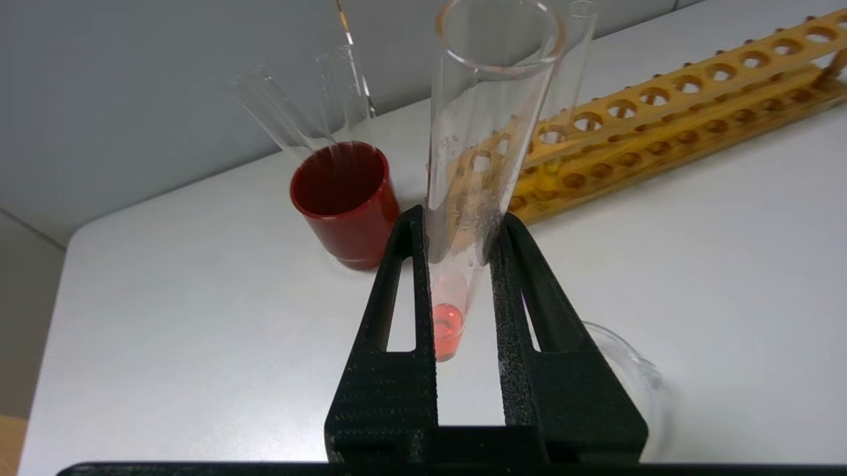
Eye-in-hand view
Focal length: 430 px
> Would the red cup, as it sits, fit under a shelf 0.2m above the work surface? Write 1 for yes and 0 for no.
1
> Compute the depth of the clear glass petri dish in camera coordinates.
0.304m
